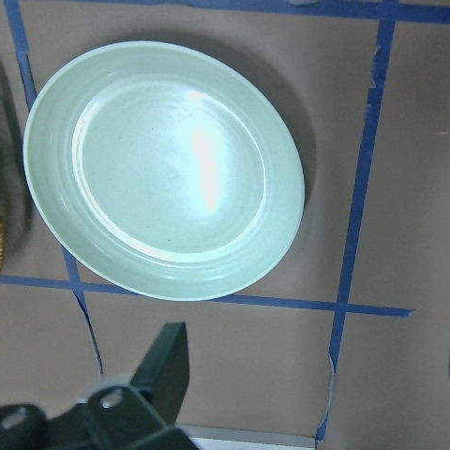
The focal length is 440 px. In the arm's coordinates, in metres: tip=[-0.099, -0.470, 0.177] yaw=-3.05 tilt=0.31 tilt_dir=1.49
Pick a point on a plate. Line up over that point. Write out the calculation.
Plate: pixel (163, 168)
Going straight down, the gripper lands at: (320, 157)
Gap right in the image ~ -0.113 m
Gap up in the image ~ -0.006 m
Image right, in the arm's axes = (cos(yaw), sin(yaw)) = (cos(-3.05), sin(-3.05)) = (-0.996, -0.091)
Image up, in the arm's axes = (-sin(yaw), cos(yaw)) = (0.091, -0.996)
Move = gap right * image right + gap up * image up = -0.113 * (-0.996, -0.091) + (-0.006) * (0.091, -0.996) = (0.112, 0.016) m
New position = tip + move = (-0.099, -0.470) + (0.112, 0.016) = (0.013, -0.454) m
Length of the move = sqrt(0.112**2 + 0.016**2) = 0.113 m
Lined up before moving (within 0.02 m)? 0.113 >= 0.02, so no
